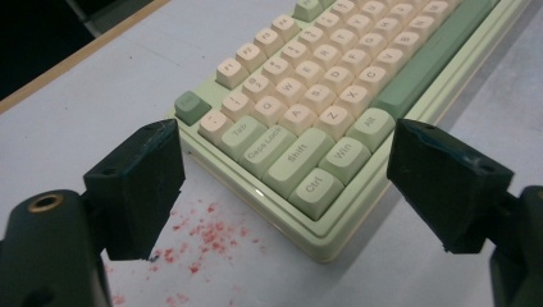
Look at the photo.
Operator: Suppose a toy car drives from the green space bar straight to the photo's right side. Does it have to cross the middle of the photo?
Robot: No
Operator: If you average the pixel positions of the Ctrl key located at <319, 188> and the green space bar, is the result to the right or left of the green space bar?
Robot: Left
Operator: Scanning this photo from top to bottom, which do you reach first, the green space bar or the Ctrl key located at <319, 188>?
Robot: The green space bar
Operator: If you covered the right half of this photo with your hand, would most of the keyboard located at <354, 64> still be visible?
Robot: No
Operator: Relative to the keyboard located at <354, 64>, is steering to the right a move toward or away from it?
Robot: Toward
